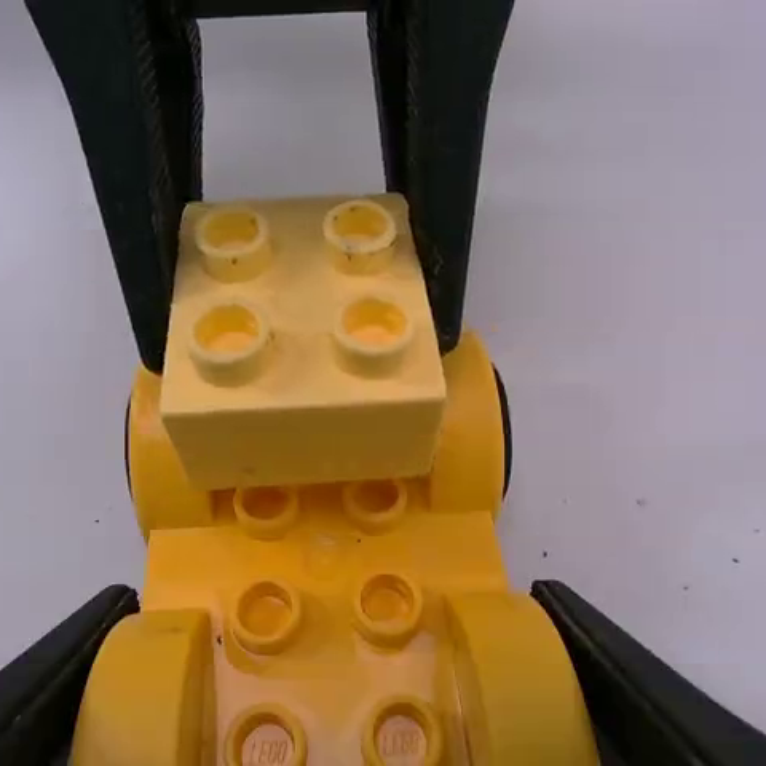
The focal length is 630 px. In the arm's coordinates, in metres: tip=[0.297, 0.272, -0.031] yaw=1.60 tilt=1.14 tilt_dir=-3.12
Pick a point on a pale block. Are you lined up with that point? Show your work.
Pale block: pixel (304, 444)
Spot straight below the gripper: (341, 619)
Offset right in the image ≈ -0.005 m
Offset up in the image ≈ 0.010 m
Image right, in the arm's axes = (cos(yaw), sin(yaw)) = (cos(1.60), sin(1.60)) = (-0.029, 1.000)
Image up, in the arm's axes = (-sin(yaw), cos(yaw)) = (-1.000, -0.029)
Move = offset right × image right + offset up × image up = -0.005 × (-0.029, 1.000) + 0.010 × (-1.000, -0.029) = (-0.010, -0.005) m
Target = tip + move = (0.297, 0.272) + (-0.010, -0.005) = (0.287, 0.267) m
Distance to move = √((-0.010)² + (-0.005)²) = 0.011 m
Lined up (within 0.02 m)? 0.011 < 0.02, so yes
